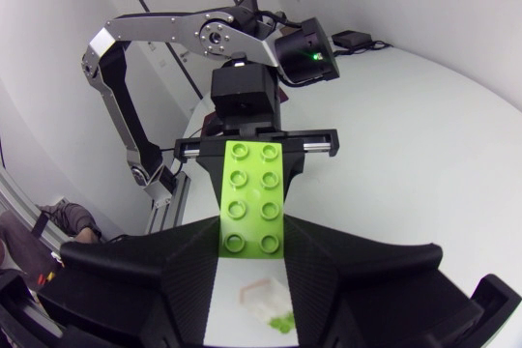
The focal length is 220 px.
What would you say the width of the lime green brick seen at 253,187 is? (Unit: cm) 3cm.
